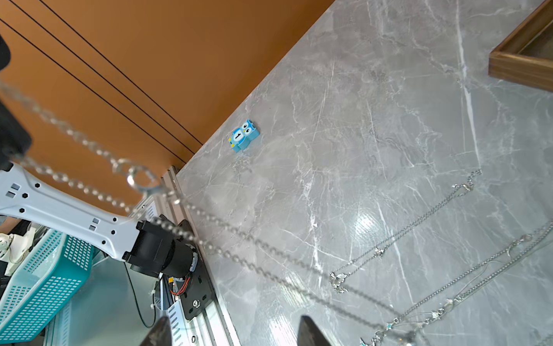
pixel <133, 243> further from lens than pixel <104, 290>
True or false?
=> False
Using depth, how far is pixel <133, 243> from pixel <509, 339>? Measure in inches.
=> 18.4 in
Along the camera's optical axis, how much farther is pixel <95, 145> than pixel <509, 339>? Measure in inches.
=> 12.0 in
How far does the camera sit from pixel <340, 94>? Measure in inches.
=> 21.1 in
How far does the camera sit from pixel <184, 12>? Measure in inches.
=> 22.3 in
Pixel <95, 145> to pixel <104, 290>, how far? Measure in inches.
=> 14.0 in
the depth at pixel <317, 108>? Measure in inches.
=> 21.6 in
distance pixel <317, 108> and pixel <340, 94>
Measure in inches.
=> 1.8 in
